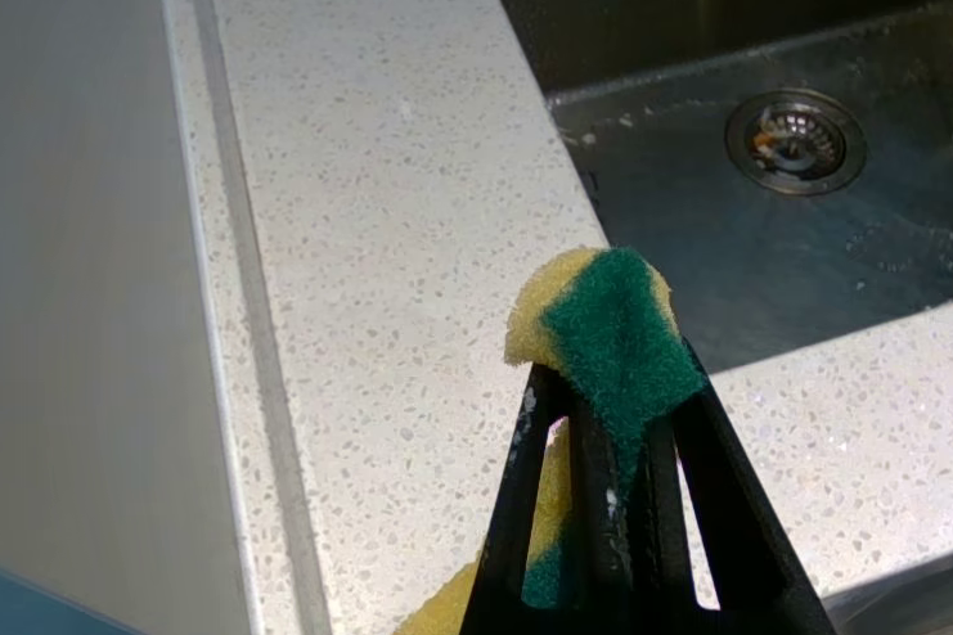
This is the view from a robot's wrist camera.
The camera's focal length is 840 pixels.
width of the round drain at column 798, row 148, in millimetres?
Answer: ~114 mm
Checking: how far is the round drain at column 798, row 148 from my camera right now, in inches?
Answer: ~26.7 in
